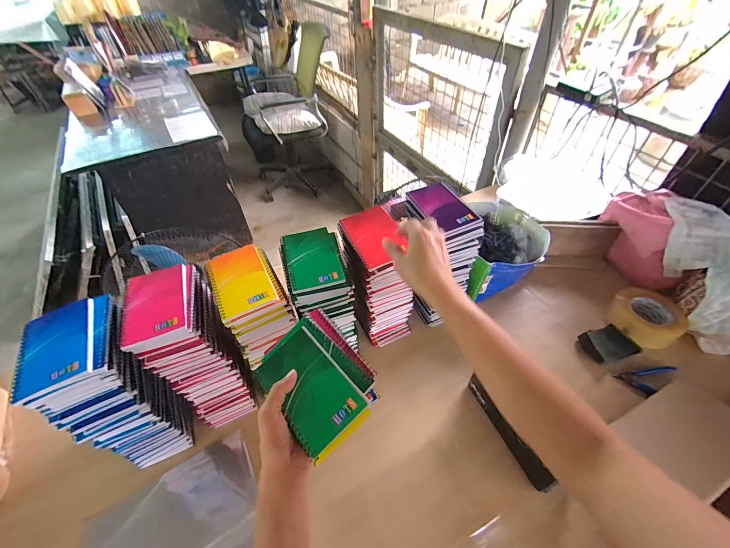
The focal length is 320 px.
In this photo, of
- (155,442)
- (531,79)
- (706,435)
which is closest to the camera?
(155,442)

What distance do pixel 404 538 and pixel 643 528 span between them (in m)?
0.385

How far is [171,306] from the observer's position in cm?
46.3

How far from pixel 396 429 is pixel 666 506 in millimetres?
412

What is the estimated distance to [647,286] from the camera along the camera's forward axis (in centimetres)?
83.1

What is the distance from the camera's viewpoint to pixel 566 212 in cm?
112.4

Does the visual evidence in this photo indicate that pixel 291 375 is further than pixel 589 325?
No

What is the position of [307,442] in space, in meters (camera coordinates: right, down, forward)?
(-0.063, 0.183, 0.350)

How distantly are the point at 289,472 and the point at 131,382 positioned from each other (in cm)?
28.9

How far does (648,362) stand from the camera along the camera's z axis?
72.3 centimetres

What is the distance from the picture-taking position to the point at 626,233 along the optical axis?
828 millimetres

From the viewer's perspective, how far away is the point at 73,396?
1.407 feet

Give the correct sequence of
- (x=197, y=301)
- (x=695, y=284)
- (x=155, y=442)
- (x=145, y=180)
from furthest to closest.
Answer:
(x=145, y=180) > (x=695, y=284) > (x=155, y=442) > (x=197, y=301)

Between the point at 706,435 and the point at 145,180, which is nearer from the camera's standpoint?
the point at 706,435

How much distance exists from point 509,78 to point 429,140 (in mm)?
599

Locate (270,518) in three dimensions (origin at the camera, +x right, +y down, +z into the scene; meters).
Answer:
(-0.094, 0.243, 0.320)

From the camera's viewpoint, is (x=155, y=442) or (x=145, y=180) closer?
(x=155, y=442)

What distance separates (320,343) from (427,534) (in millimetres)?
386

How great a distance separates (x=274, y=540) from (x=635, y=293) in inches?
35.91

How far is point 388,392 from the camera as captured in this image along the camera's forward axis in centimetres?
62.9

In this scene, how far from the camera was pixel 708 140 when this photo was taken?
753 millimetres

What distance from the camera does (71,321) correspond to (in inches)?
17.37

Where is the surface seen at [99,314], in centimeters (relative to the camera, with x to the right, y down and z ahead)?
(-38.3, 5.8, 46.4)
